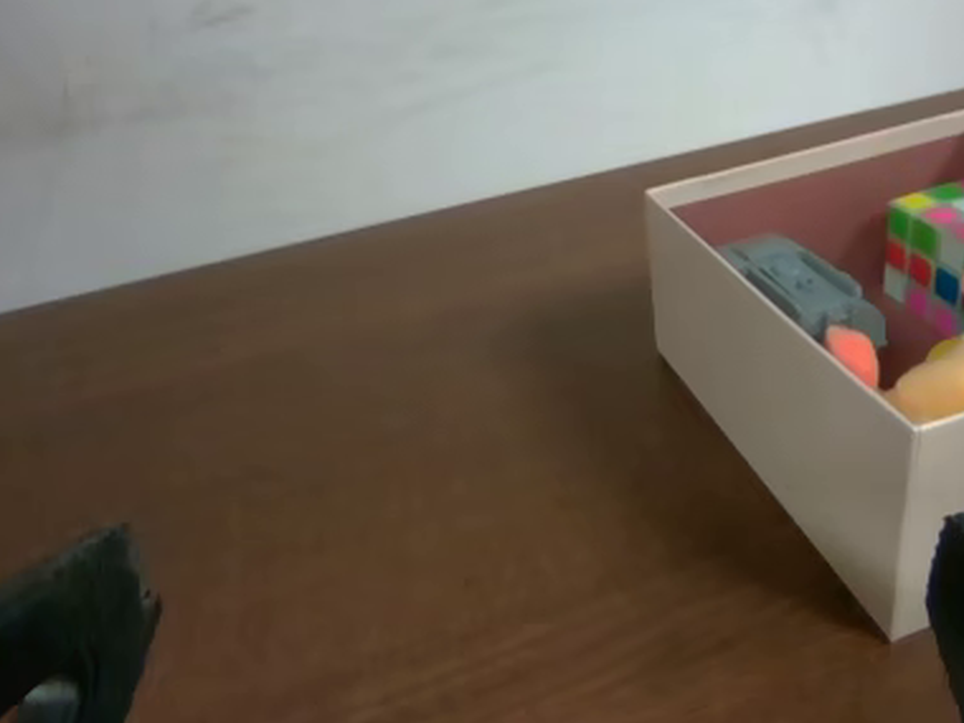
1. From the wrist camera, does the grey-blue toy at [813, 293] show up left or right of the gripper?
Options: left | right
right
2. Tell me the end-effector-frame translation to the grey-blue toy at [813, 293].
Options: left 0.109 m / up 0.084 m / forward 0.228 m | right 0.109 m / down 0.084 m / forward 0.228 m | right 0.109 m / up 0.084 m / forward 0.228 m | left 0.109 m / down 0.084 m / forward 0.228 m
right 0.109 m / down 0.084 m / forward 0.228 m
